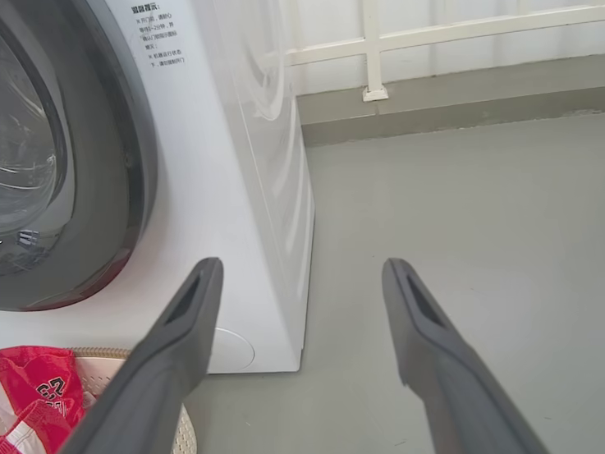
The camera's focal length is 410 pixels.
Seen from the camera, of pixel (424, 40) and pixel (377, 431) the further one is pixel (424, 40).
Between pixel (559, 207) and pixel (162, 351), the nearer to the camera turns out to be pixel (162, 351).
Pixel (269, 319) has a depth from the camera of 51.7 cm.
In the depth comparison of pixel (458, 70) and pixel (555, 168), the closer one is pixel (555, 168).
